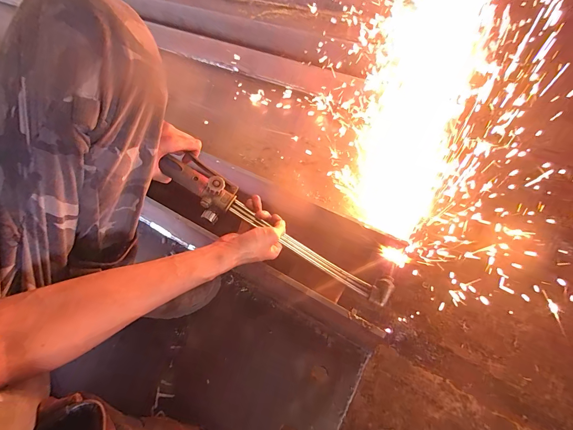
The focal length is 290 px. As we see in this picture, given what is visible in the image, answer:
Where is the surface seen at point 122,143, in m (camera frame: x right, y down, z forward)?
(-0.168, -0.073, 0.299)

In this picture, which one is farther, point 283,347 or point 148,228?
point 148,228

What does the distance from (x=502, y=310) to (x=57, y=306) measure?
47.97 inches

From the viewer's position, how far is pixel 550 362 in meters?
0.88

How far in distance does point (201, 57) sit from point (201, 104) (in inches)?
12.37

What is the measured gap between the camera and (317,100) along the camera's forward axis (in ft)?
3.12

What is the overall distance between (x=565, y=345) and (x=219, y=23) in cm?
175.0

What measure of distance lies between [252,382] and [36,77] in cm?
45.5

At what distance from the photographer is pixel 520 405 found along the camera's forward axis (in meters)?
0.82

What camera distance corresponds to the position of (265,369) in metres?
0.47

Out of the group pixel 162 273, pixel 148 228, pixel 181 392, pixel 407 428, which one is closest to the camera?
pixel 162 273

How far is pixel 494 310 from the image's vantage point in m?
1.00

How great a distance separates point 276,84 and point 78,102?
0.88m

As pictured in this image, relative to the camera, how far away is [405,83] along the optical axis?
1351 millimetres

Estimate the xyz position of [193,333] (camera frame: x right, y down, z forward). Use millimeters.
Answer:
(-158, 201, 500)

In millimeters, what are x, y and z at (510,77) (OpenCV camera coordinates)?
(513, -314, 670)

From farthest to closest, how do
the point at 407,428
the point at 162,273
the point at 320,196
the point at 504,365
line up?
the point at 504,365 > the point at 407,428 > the point at 320,196 > the point at 162,273

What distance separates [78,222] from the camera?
34.8 cm

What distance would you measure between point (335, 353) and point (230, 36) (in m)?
1.35

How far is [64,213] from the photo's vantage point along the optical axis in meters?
0.31

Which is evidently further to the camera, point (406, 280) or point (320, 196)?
point (406, 280)

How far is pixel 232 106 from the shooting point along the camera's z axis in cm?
96.8

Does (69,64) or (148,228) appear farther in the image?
(148,228)
